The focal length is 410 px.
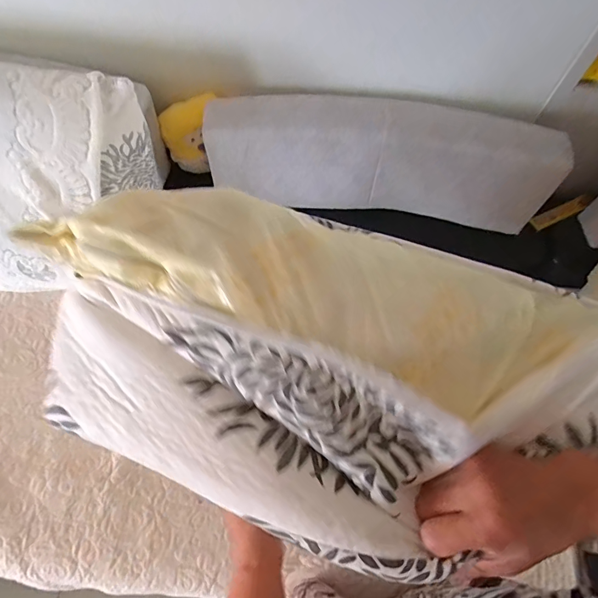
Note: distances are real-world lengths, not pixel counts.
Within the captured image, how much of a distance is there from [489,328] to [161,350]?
271mm

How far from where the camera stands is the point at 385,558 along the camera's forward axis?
0.277 metres

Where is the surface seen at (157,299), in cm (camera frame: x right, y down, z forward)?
(-10.8, 0.1, 30.8)

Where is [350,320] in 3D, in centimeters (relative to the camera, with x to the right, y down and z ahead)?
(4.0, 1.7, 31.5)

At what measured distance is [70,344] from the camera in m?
0.328

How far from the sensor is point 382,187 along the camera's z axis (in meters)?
0.898

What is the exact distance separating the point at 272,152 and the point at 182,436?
66.9cm

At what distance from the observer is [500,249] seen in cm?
98.8

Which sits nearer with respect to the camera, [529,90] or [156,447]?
[156,447]

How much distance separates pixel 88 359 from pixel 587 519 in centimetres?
38.9

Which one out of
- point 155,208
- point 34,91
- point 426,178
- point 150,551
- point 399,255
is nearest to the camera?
point 155,208

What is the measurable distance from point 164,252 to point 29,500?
74.7cm

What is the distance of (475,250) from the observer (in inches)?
39.55

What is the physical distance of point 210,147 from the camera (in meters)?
0.826

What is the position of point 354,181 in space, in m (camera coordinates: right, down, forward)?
(0.122, -0.260, 0.900)

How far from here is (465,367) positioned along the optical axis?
1.066 feet

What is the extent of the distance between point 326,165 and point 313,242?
0.578 metres

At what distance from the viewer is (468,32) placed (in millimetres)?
953

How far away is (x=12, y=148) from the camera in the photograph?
2.279 ft

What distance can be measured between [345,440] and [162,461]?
0.437 ft

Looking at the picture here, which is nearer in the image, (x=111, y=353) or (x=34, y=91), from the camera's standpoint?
(x=111, y=353)

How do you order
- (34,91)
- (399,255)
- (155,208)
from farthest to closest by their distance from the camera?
(34,91) → (399,255) → (155,208)
